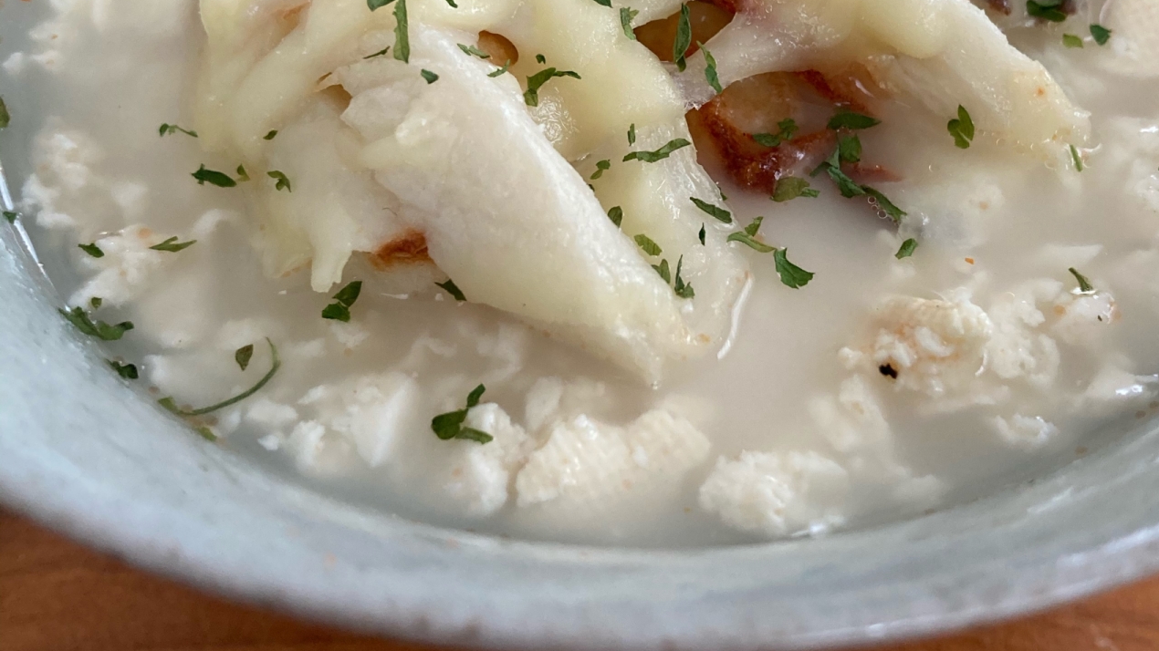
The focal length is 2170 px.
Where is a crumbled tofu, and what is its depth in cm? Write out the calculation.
Pixel: (608, 457)
Endpoints: (516, 479), (703, 433)
Size in pixels = sqrt((703 - 516)**2 + (479 - 433)**2) = 193 px
True size ~ 2.4 cm
Distance = focal length * true size / size in pixels = 2170 * 2.4 / 193 = 27.0 cm
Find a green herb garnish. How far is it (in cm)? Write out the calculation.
Pixel: (232, 397)
Endpoints: (179, 415), (279, 364)
Size in pixels = sqrt((279 - 179)**2 + (415 - 364)**2) = 112 px
True size ~ 1.4 cm
Distance = focal length * true size / size in pixels = 2170 * 1.4 / 112 = 27.1 cm
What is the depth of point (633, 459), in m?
0.267
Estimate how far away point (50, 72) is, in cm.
31.8
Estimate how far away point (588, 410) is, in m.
0.275
